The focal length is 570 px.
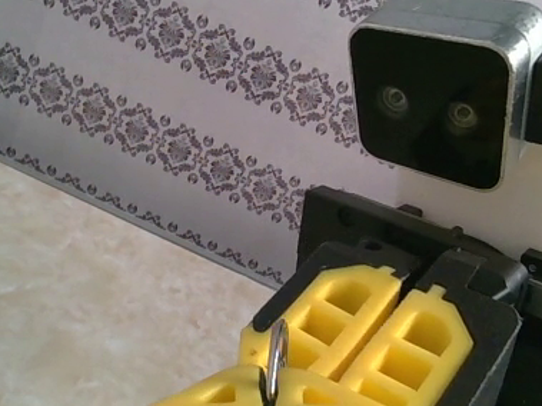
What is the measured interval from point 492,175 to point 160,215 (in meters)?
0.643

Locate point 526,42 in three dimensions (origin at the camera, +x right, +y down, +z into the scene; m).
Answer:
(0.057, -0.036, 0.124)

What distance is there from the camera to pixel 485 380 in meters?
0.118

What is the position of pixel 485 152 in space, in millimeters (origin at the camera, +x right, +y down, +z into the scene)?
(54, -13, 141)

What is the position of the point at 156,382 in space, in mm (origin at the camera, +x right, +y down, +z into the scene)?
(-97, 153, 480)

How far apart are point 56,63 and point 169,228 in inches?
9.97

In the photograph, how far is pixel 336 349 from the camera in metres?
0.128

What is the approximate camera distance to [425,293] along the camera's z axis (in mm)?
138

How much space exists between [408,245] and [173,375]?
1.246 ft

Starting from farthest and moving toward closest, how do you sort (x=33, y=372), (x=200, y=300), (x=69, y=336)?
1. (x=200, y=300)
2. (x=69, y=336)
3. (x=33, y=372)

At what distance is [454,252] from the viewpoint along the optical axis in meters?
0.151

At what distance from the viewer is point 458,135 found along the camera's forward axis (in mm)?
143

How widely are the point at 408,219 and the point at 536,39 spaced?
6.2 centimetres

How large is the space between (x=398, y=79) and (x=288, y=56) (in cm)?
52.1

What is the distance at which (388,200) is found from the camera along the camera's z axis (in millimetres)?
698

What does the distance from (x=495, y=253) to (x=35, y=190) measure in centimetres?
58.3

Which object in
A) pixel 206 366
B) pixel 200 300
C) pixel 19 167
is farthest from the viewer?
pixel 19 167

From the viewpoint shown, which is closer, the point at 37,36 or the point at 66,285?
the point at 66,285

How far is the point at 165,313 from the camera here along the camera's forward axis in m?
0.556

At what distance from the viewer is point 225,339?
56.1cm

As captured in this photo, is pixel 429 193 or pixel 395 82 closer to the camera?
pixel 395 82

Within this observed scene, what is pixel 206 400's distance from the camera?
79 millimetres

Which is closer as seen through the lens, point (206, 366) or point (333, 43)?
point (206, 366)
